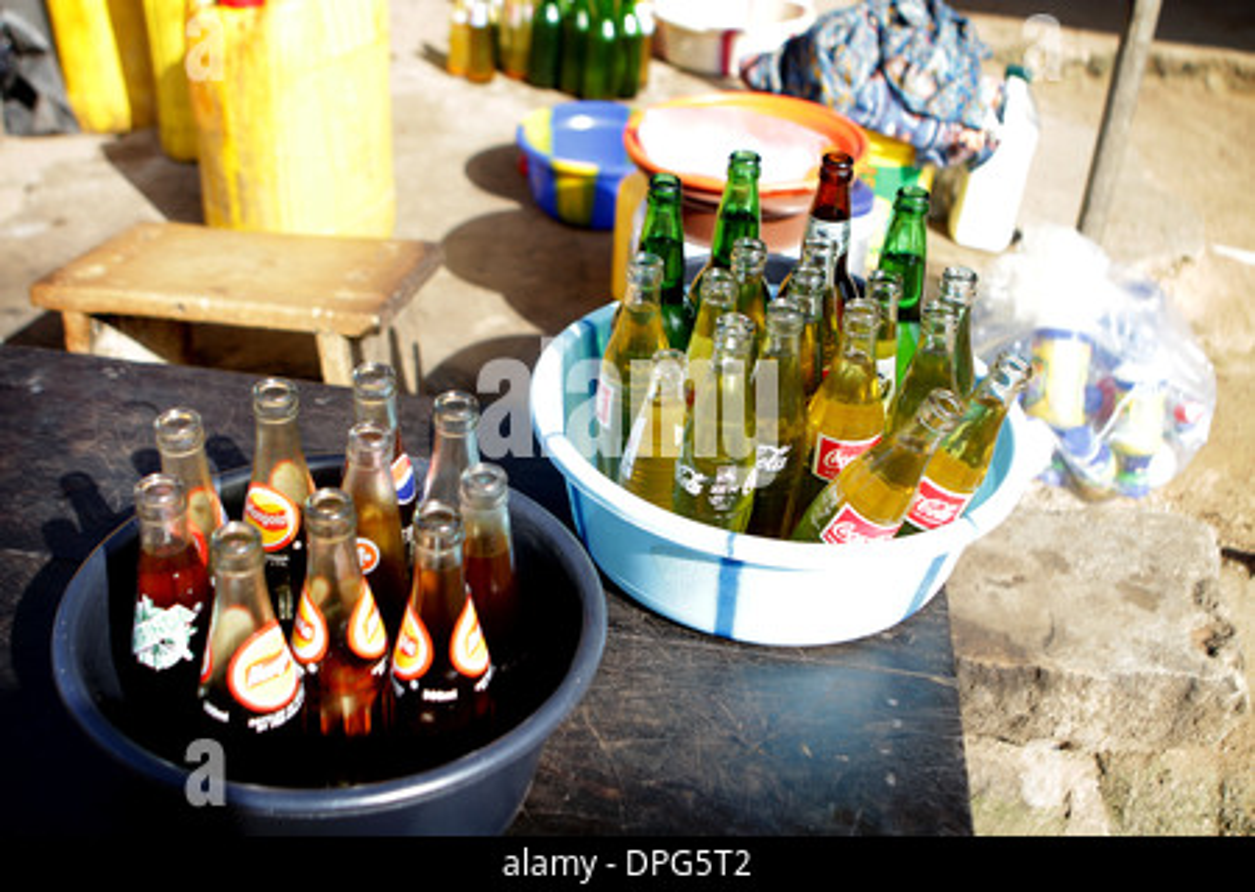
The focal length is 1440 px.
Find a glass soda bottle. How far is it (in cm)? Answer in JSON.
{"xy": [280, 491], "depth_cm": 100.1}
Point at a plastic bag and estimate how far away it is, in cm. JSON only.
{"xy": [1097, 363], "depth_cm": 222.0}
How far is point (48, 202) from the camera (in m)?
2.833
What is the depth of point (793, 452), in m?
1.135
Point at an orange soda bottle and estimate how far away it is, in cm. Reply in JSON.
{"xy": [879, 480], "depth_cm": 104.6}
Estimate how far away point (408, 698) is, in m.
0.930
